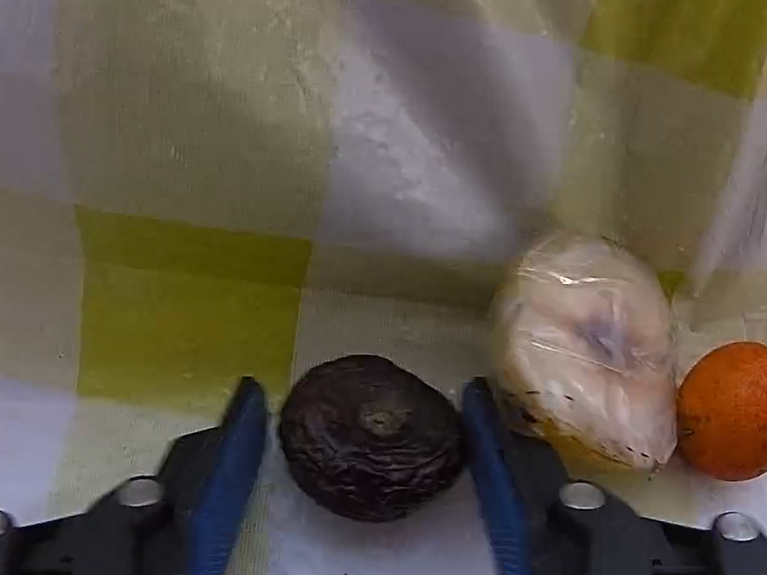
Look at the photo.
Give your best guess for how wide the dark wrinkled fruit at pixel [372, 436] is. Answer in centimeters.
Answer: 3.8 centimeters
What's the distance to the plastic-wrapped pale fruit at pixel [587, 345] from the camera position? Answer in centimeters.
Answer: 11.6 centimeters
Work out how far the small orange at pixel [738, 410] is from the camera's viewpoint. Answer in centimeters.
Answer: 10.6 centimeters
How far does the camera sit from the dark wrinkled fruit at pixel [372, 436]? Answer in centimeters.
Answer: 10.1 centimeters
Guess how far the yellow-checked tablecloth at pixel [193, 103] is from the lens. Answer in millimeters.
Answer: 96 millimeters
